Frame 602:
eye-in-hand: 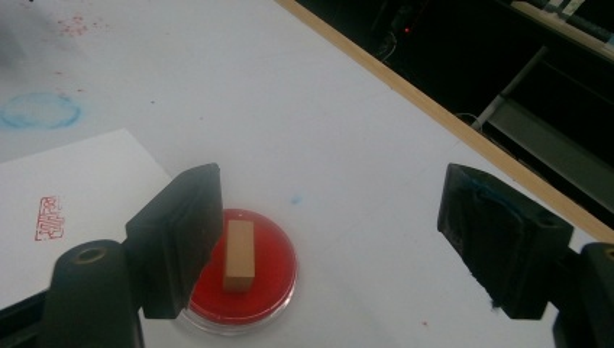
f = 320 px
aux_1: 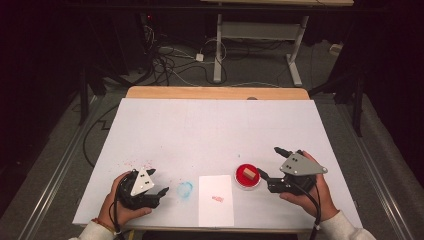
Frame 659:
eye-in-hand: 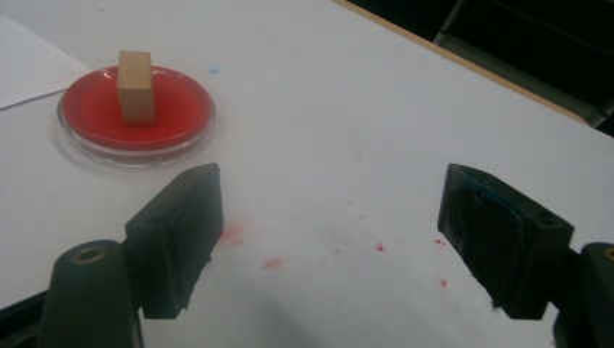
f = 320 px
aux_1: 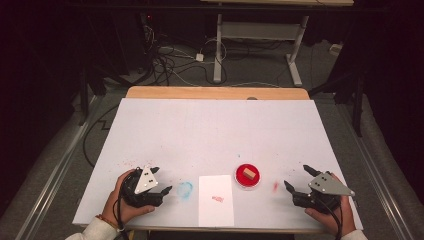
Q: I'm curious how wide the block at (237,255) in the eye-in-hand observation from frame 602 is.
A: I'd put it at 15 mm.
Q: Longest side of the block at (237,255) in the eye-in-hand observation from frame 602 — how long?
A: Best guess, 38 mm.
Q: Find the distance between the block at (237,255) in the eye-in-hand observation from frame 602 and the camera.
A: I'd say 171 mm.
